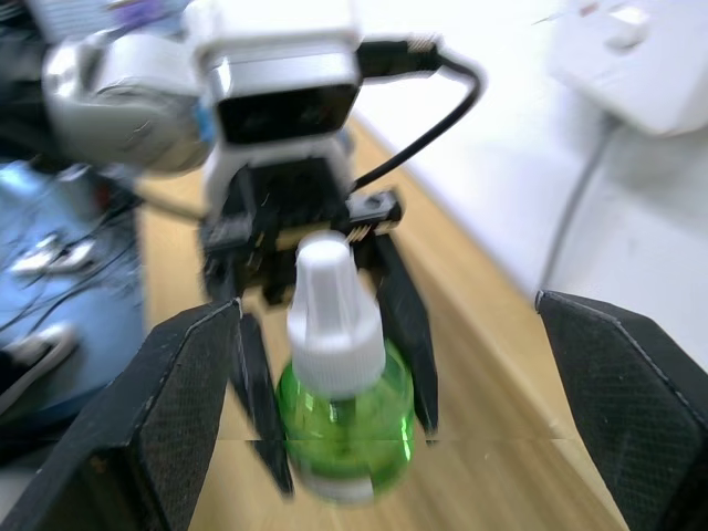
Let me know the depth of the cap near (329, 303).
~4.1 in
What depth would a depth sensor at the camera report for the spot at (636, 39)?
~7.4 in
Need to know the nearer one: the spot at (453, 457) or the spot at (235, 65).
The spot at (235, 65)
which of the spot at (250, 215) and the spot at (541, 512) does the camera see from farther away
The spot at (541, 512)
Camera distance of the spot at (155, 441)?
~2.4 in
What's the range from the camera to the spot at (684, 382)?
~2.5 in
Between the spot at (250, 215) and the cap near (329, 303), how far is it?
~2.5 in
What's the as-the-crow-flies distance from the spot at (155, 441) to the spot at (235, 65)?
~3.8 in
